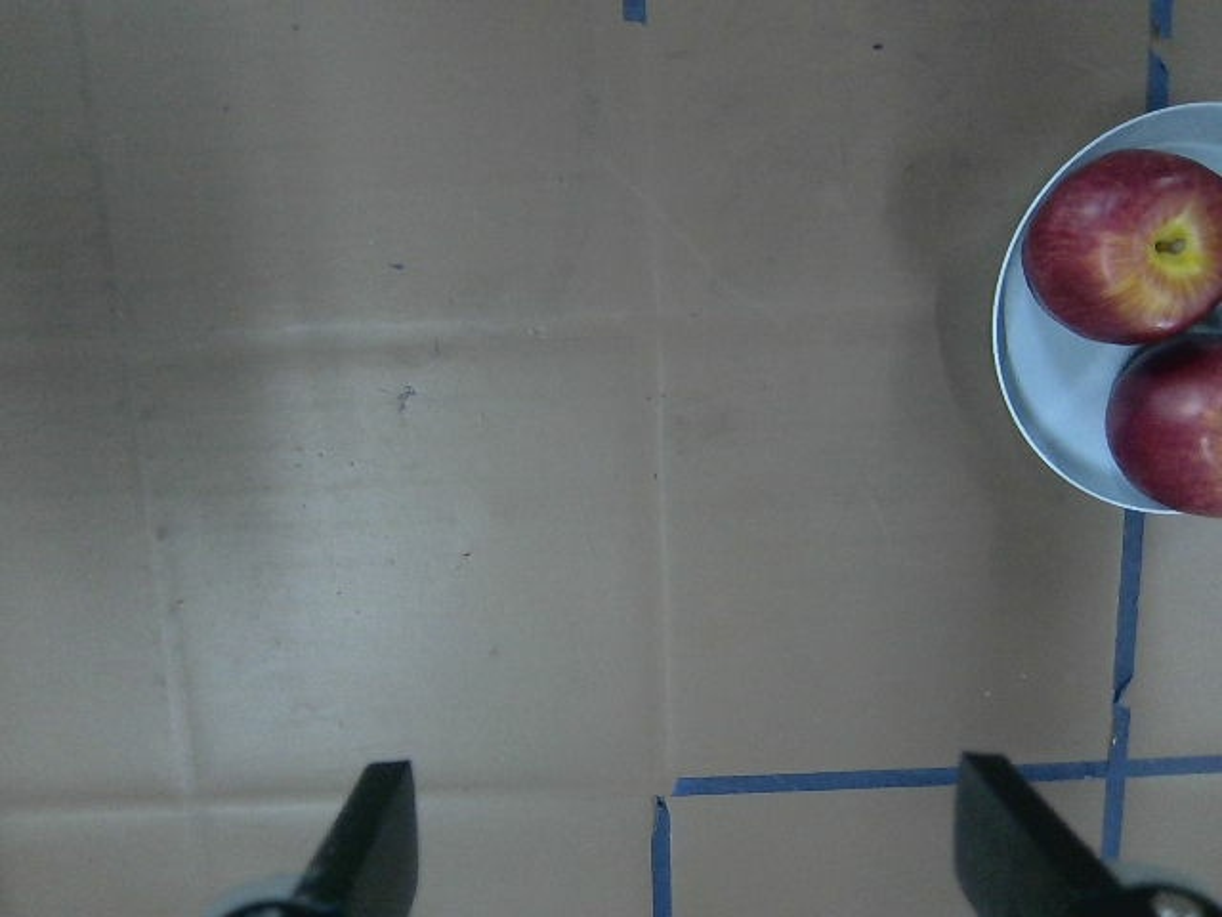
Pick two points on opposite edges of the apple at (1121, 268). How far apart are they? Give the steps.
True size ≈ 7.7 cm
Edge pixels: (1121, 151), (1121, 342)
Apparent size = 342 - 151 = 191 px
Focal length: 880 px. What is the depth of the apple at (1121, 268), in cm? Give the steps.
Depth = focal length × true size / apparent size = 880 × 7.7 / 191 = 35.5 cm
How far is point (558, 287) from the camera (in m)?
0.412
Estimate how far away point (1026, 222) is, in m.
0.385
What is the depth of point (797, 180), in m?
0.405
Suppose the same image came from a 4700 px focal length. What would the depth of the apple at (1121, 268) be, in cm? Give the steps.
Depth = focal length × true size / apparent size = 4700 × 7.7 / 191 = 189.5 cm
